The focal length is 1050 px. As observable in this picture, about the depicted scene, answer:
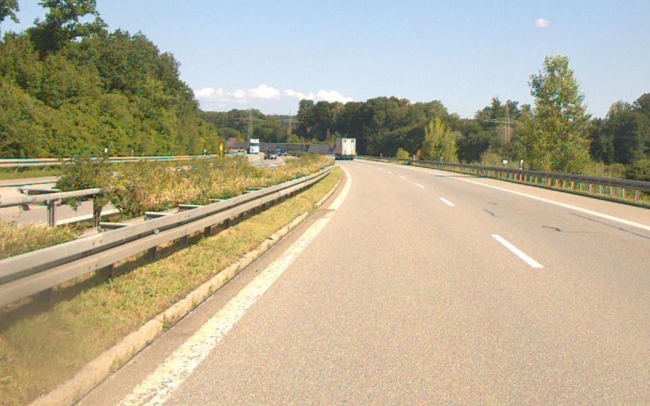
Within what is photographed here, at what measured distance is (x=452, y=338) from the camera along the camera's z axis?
28.2 ft

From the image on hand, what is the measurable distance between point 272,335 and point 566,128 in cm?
6245

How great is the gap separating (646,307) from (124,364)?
17.7 feet

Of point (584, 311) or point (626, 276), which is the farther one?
point (626, 276)

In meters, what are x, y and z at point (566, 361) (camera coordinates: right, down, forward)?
(1.81, 1.13, 7.77)

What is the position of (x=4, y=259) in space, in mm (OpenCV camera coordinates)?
(-2005, 337, 6790)

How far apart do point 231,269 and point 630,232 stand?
10256 millimetres

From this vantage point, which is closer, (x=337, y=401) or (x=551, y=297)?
(x=337, y=401)

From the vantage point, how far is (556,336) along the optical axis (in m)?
8.70

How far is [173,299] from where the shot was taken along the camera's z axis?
10.2 metres

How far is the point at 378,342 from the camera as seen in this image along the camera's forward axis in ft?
27.8

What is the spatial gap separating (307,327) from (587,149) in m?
63.9

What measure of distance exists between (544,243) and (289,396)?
11887 mm

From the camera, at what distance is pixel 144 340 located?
836 centimetres

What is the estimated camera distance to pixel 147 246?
36.1 ft

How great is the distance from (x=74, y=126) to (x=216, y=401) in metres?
59.0

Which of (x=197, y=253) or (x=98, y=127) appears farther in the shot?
(x=98, y=127)

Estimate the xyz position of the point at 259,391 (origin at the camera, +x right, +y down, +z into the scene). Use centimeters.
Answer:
(-41, 115, 683)

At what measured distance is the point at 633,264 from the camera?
14476 mm

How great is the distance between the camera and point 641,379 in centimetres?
705

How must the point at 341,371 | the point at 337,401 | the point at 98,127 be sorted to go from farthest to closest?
the point at 98,127
the point at 341,371
the point at 337,401

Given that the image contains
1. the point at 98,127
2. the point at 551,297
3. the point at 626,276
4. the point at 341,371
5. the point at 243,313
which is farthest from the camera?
the point at 98,127

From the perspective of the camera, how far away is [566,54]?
227 ft
